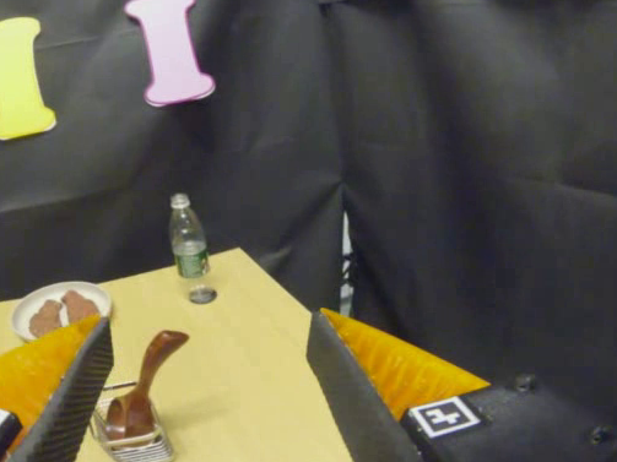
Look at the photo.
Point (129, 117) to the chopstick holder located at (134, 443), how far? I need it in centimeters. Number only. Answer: 71.8
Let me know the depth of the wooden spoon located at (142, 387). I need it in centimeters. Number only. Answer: 36.3
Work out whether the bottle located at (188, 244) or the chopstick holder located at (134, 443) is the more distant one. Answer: bottle
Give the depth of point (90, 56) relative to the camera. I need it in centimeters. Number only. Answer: 66.9
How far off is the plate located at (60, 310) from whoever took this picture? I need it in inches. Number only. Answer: 24.4
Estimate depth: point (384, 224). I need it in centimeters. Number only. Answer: 105.1
